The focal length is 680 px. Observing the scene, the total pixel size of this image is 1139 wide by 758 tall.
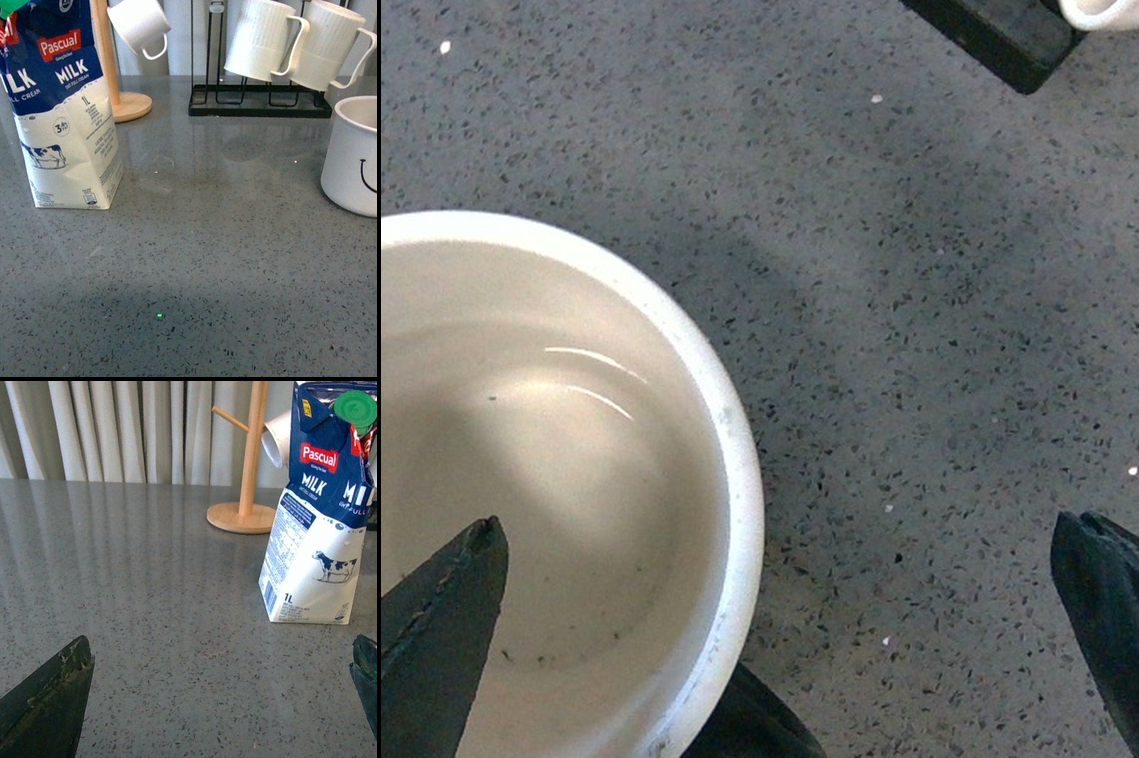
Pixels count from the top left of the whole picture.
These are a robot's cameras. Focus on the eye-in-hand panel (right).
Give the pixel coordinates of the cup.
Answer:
[671, 390]

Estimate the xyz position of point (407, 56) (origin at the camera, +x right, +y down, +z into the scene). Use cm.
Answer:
(-11.3, -10.4, 20.6)

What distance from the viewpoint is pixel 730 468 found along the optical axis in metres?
0.102

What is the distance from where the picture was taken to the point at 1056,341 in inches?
8.44

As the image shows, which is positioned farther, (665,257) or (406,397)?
(665,257)

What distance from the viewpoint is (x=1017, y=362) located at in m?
0.211

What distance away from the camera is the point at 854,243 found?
0.698 ft

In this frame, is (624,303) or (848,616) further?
(848,616)

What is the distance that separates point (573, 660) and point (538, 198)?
133mm

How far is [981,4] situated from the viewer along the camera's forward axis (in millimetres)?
230

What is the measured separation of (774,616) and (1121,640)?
0.107 m

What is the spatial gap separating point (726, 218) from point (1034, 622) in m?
0.147

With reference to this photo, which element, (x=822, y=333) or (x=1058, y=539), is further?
(x=822, y=333)

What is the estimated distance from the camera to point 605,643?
17.4 centimetres

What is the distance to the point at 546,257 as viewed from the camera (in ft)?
0.350

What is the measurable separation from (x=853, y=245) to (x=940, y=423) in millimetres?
60

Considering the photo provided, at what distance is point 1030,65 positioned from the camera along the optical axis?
0.750ft

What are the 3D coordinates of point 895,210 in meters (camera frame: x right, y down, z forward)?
(0.043, -0.053, 0.218)
